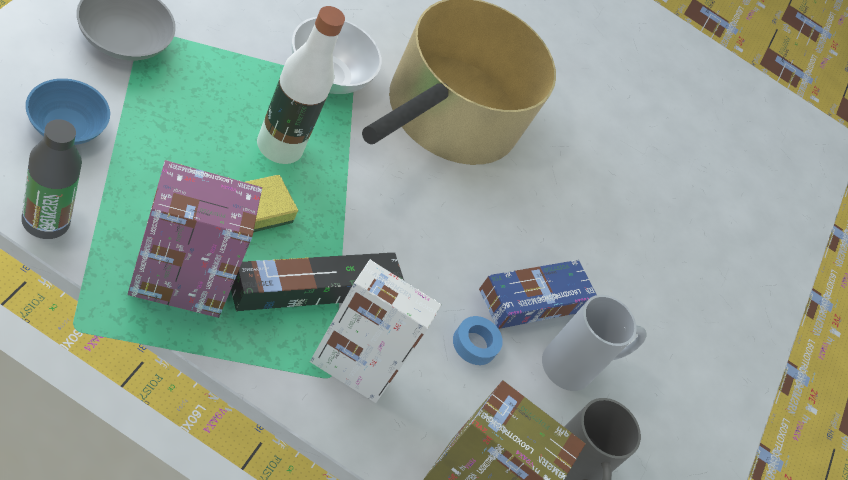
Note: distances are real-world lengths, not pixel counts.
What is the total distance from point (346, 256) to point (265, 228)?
10.7 cm

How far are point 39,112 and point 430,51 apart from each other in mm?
551

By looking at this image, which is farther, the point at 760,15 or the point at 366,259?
the point at 760,15

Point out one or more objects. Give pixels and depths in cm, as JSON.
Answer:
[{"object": "pot", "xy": [476, 70], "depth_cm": 163.7}]

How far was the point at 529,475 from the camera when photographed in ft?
3.701

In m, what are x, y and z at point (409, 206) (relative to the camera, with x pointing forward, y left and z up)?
(1.453, 0.019, 0.043)

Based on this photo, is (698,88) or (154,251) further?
(698,88)

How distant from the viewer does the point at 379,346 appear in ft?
3.925

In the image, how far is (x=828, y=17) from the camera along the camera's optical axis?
3739 millimetres

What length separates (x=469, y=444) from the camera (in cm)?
115.0

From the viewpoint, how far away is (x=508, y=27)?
5.165ft

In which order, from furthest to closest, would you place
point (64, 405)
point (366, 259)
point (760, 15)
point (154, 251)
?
point (760, 15) → point (366, 259) → point (154, 251) → point (64, 405)

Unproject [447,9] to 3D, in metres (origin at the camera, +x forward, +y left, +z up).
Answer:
(1.545, -0.032, 0.313)

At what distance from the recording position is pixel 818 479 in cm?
260.9

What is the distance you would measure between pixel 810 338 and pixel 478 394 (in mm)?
1783

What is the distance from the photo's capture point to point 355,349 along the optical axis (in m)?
1.218

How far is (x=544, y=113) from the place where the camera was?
164.2 cm

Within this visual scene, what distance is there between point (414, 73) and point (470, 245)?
23.4 centimetres
